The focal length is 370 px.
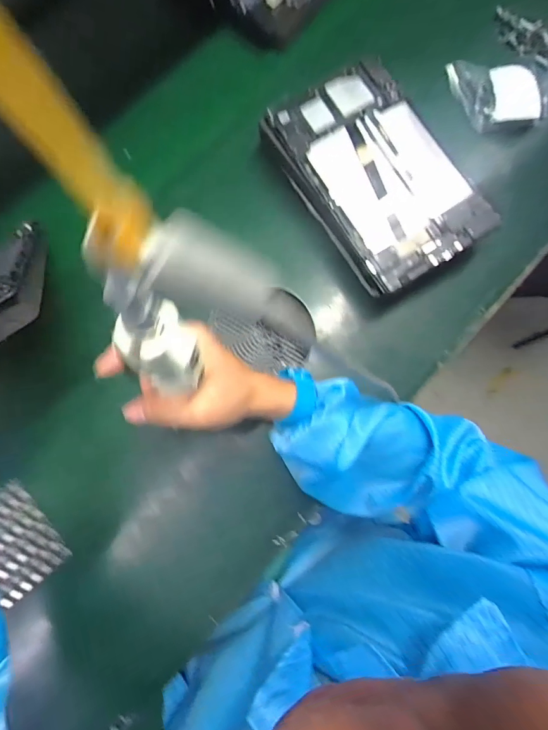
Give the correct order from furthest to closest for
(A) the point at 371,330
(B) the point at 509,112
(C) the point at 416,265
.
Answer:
1. (B) the point at 509,112
2. (A) the point at 371,330
3. (C) the point at 416,265

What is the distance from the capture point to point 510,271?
40.5 centimetres

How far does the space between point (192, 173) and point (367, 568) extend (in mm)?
498

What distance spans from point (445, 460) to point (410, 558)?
92mm

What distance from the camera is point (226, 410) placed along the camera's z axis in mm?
268

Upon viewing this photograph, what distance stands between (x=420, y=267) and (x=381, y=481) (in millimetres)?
215

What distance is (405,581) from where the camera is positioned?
1.004 feet

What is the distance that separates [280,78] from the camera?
47.9cm

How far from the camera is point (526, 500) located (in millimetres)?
277

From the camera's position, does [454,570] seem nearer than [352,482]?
Yes

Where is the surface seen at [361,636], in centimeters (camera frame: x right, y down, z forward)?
(6.5, 20.3, 27.4)

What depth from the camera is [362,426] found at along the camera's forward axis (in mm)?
318

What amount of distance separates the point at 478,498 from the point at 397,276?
0.214 meters

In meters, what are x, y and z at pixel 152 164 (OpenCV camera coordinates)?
(-0.153, -0.253, 0.462)

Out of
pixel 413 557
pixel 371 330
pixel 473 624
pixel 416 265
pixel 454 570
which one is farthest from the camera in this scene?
pixel 371 330

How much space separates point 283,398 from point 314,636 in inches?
7.51

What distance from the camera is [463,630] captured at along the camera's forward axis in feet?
0.695

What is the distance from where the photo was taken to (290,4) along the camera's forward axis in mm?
464

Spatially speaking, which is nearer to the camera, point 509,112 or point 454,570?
point 454,570

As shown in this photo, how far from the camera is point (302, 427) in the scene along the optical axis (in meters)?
0.294

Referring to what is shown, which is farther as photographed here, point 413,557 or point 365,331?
point 365,331

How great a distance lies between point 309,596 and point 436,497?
15.7cm

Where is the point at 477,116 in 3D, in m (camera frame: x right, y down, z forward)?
(0.248, -0.303, 0.445)
